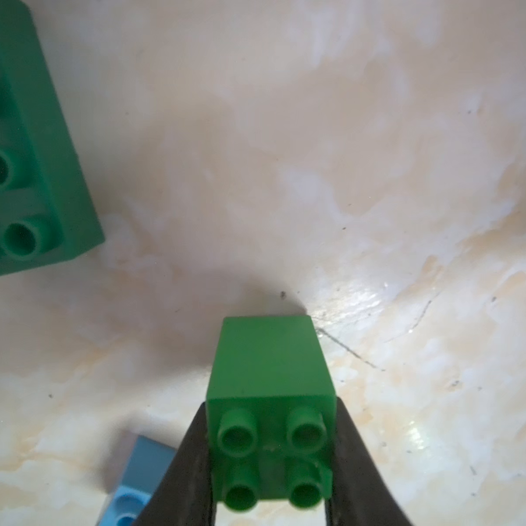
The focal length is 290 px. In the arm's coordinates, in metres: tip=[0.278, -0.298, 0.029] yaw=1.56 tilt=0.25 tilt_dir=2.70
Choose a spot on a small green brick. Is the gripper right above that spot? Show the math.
Small green brick: at (269, 360)
Where the gripper would land: (264, 420)
Gap right in the picture ≈ 0.001 m
Gap up in the picture ≈ 0.026 m
Picture right, in the arm's axes = (cos(yaw), sin(yaw)) = (cos(1.56), sin(1.56)) = (0.011, 1.000)
Picture up, in the arm's axes = (-sin(yaw), cos(yaw)) = (-1.000, 0.011)
Move = gap right · picture right + gap up · picture up = 0.001 · (0.011, 1.000) + 0.026 · (-1.000, 0.011) = (-0.026, 0.001) m
New position = tip + move = (0.278, -0.298) + (-0.026, 0.001) = (0.252, -0.297) m
Length of the move = √((-0.026)² + 0.001²) = 0.026 m
Lined up (within 0.02 m)? 0.026 ≥ 0.02, so no
